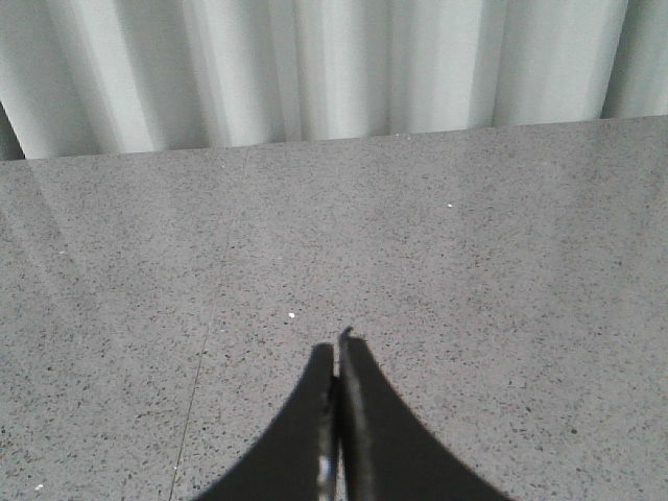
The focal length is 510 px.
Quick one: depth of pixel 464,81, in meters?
About 0.617 m.
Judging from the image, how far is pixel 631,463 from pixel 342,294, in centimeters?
About 21.9 cm.
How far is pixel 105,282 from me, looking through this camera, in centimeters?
About 44.6 cm.
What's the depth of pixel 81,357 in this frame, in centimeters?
About 37.9 cm.
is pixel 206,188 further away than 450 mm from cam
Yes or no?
Yes.
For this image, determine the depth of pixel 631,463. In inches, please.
About 11.5 in.
